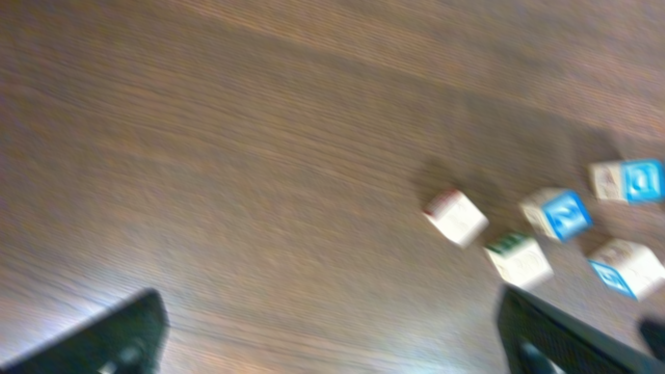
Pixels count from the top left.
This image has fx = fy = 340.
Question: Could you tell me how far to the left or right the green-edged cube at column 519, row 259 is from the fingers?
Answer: 147mm right

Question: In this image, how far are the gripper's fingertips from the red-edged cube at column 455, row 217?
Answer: 194mm

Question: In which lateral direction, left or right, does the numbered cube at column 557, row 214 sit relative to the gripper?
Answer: right

